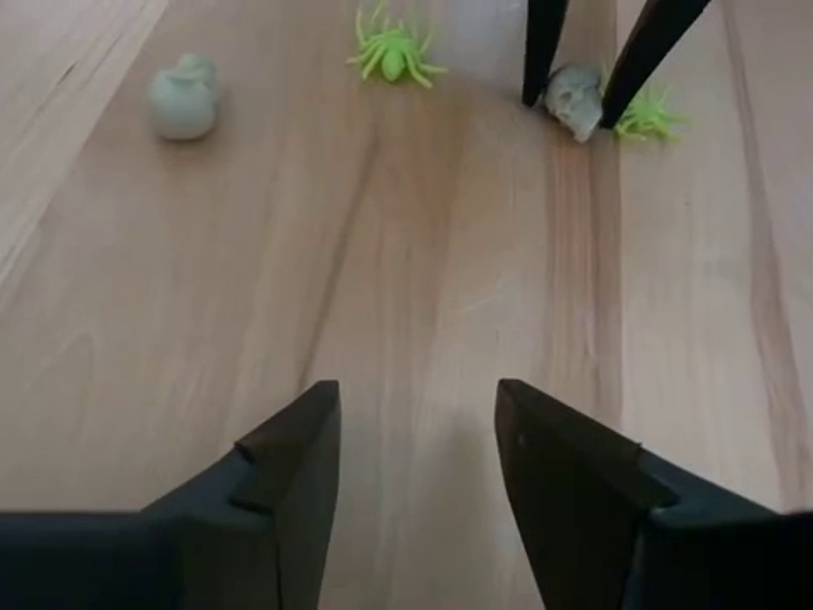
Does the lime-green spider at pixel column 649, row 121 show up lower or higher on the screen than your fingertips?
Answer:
Higher.
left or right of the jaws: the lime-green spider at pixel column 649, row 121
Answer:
Right.
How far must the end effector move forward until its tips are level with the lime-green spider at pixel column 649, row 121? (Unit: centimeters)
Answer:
8.3 cm.
